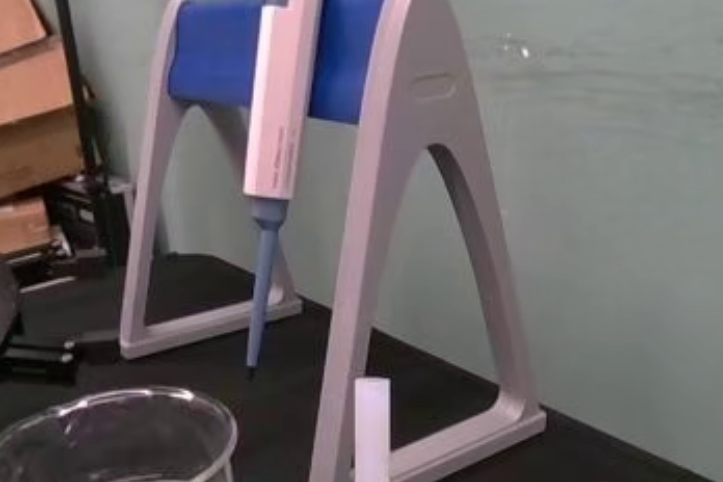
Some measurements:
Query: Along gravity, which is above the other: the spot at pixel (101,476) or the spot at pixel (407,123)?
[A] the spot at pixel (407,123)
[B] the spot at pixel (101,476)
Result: A
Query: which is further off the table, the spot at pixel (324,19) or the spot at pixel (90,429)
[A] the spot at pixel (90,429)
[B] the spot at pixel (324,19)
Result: B
